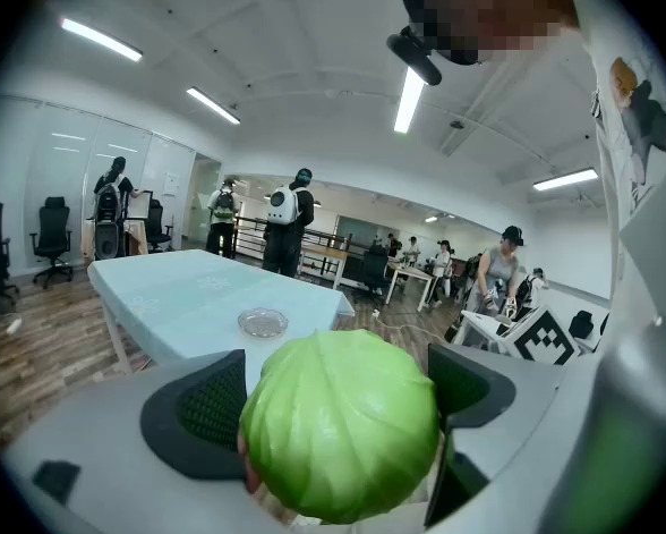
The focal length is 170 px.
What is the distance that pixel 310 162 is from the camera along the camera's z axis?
3576mm

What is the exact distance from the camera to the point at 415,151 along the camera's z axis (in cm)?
306.2

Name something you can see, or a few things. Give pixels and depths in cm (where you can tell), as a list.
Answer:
- white backpack (284, 213)
- cabbage (339, 423)
- black office chair (51, 239)
- dish (264, 322): 52.0 cm

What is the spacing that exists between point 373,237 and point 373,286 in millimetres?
2077

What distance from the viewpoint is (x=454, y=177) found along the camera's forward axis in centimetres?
303.1

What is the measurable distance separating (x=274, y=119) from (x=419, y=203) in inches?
159.20

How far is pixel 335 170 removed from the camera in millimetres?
3518

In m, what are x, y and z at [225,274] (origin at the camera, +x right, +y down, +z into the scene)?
(-0.587, 0.042, 0.854)

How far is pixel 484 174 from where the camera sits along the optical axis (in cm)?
283.2

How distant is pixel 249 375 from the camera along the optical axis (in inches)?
12.98

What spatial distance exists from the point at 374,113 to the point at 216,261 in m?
4.159

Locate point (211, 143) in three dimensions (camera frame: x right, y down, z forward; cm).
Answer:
(-312.3, -318.2, 330.5)

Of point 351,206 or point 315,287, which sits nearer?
point 315,287

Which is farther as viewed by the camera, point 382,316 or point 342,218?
point 342,218

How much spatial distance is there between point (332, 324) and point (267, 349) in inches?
12.09

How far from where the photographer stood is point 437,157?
9.812ft

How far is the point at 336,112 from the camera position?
10.154 ft

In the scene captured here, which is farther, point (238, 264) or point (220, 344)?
point (238, 264)
